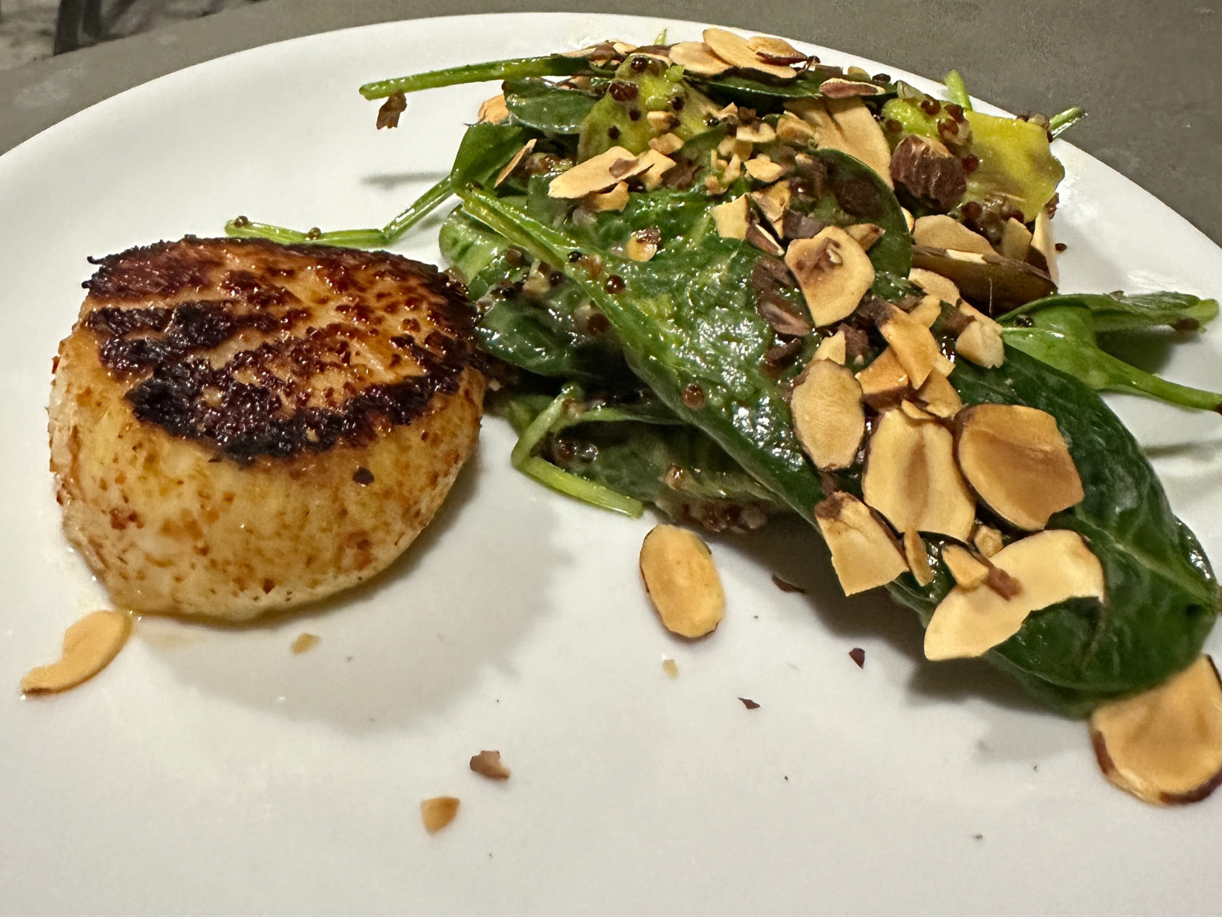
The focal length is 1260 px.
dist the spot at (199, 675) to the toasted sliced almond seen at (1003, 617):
8.8 cm
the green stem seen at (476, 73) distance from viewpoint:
17.5 cm
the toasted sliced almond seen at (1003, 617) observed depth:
13.3 cm
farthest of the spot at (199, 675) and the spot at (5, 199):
the spot at (5, 199)
